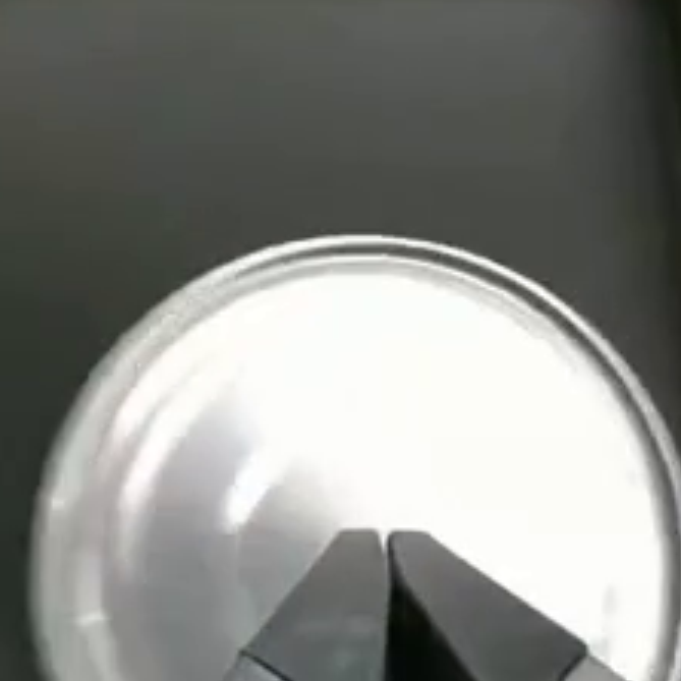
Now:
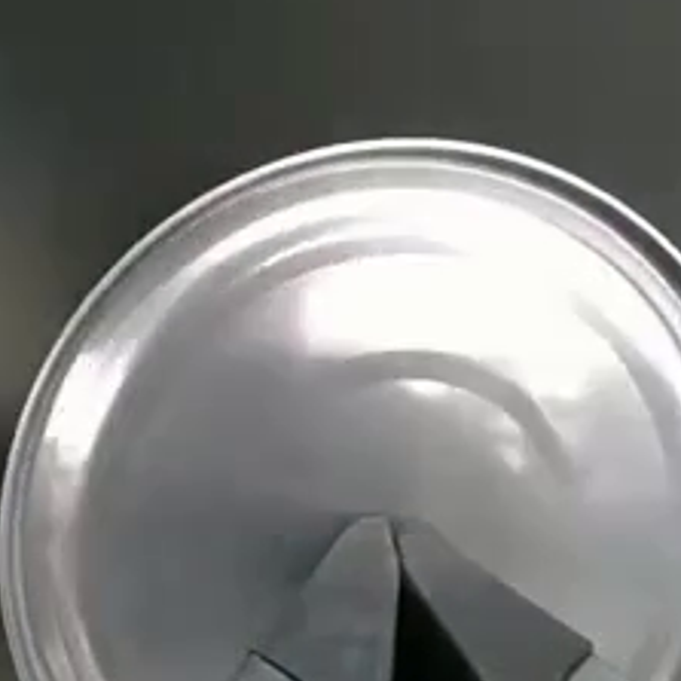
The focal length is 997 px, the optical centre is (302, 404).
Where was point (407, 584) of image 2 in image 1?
on the gripper
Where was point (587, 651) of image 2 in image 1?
on the gripper
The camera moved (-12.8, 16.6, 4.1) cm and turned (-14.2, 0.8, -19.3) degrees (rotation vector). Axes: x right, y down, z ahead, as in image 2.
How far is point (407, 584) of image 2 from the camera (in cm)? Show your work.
Same point in image 1: it moves with the camera, so can't triangulate
Depth by eye ≈ 9.0 cm
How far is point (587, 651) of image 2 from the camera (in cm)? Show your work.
Same point in image 1: it moves with the camera, so can't triangulate
Depth by eye ≈ 7.5 cm
